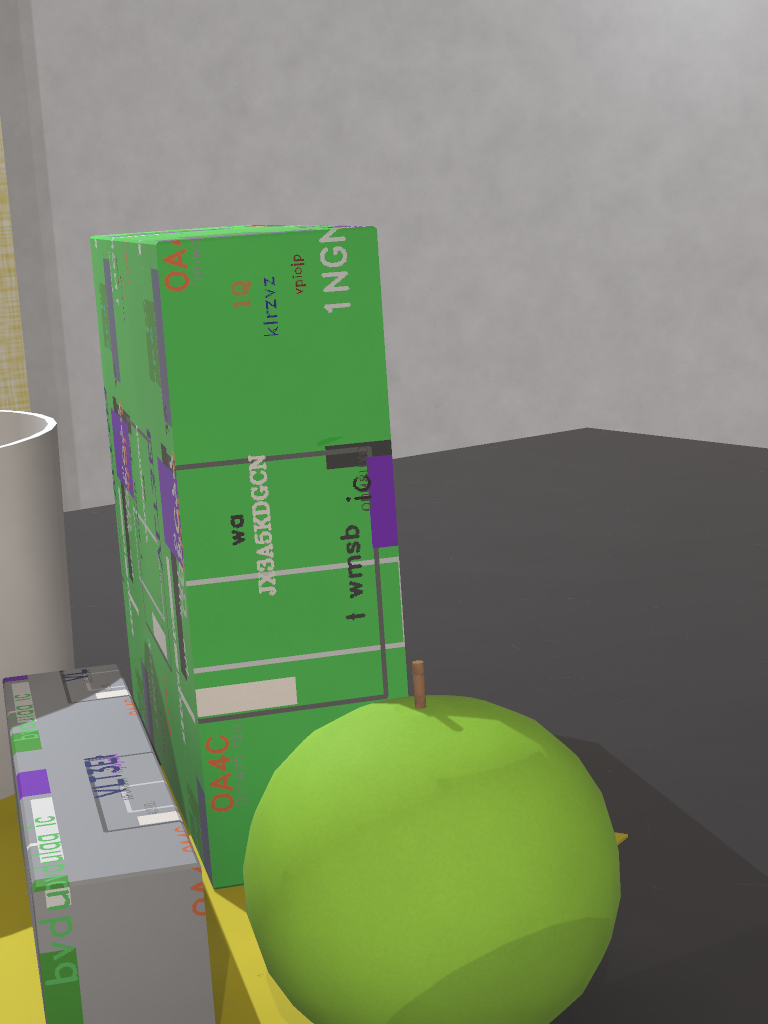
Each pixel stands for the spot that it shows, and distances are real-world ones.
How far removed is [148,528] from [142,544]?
2.7 centimetres

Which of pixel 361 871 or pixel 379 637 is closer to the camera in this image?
pixel 361 871

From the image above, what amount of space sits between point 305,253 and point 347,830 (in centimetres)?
17.5

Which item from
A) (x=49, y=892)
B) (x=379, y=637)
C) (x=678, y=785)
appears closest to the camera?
(x=49, y=892)

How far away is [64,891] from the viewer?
1.287ft

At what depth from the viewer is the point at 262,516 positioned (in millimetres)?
485

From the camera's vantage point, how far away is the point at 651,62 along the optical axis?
115.33 inches

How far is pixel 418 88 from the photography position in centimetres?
305.3

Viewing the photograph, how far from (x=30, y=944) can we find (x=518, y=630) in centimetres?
34.0

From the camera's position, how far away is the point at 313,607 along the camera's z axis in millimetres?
493

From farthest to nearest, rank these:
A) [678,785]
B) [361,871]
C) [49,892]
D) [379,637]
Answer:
[678,785], [379,637], [49,892], [361,871]

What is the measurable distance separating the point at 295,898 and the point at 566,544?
58.9 cm

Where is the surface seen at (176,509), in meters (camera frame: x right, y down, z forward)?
(-0.056, -0.001, 0.486)

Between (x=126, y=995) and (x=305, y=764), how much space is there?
69 mm

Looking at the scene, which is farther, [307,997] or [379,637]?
[379,637]

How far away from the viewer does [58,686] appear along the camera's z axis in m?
0.557

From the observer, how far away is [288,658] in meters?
0.493

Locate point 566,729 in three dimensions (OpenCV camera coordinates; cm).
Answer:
(6.4, 7.6, 62.6)

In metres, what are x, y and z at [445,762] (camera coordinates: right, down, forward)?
(0.013, 0.052, 0.370)

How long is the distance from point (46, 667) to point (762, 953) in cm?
27.6

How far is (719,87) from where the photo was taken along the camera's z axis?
290.5cm

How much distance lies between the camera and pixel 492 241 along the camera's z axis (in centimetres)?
306.5
